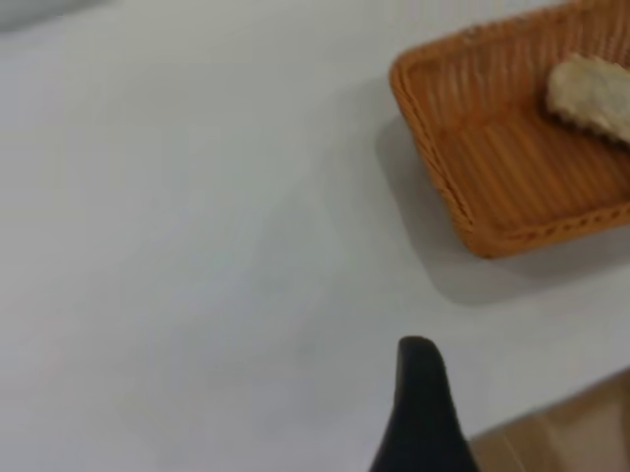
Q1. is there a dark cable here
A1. no

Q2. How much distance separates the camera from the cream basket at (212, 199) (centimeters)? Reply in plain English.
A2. I don't see any cream basket in this image.

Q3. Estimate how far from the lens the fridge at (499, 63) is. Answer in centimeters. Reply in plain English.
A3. The camera can't see the fridge from here.

Q4. Tell me how far into the scene the spot at pixel (320, 316) sits, measured from the camera. Answer in centimeters. Reply in plain English.
A4. Maybe 45.8 centimeters.

Q5. distance the spot at pixel (348, 92) and the basket at (492, 147)
Answer in centimeters. Reply in plain English.
A5. My estimate is 15.1 centimeters.

